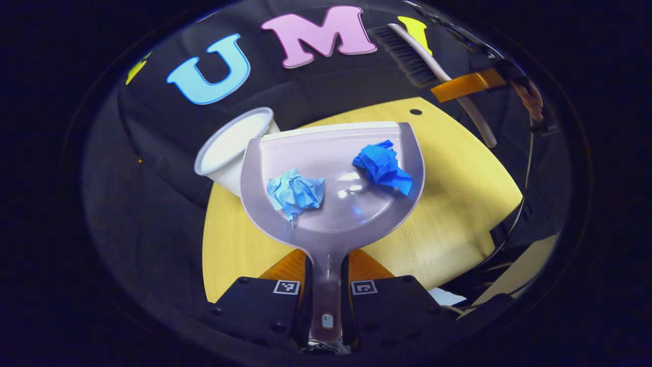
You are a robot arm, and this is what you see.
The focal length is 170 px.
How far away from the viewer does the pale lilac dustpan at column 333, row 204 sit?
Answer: 5.9 inches.
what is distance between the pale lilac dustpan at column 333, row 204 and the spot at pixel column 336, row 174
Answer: 1.3 inches.
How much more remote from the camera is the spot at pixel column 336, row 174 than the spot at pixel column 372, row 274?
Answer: 2.8 inches.
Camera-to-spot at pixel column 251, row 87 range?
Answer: 14.3 inches.
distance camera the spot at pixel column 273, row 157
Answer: 6.2 inches.
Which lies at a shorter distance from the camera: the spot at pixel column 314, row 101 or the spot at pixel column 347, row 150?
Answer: The spot at pixel column 347, row 150.
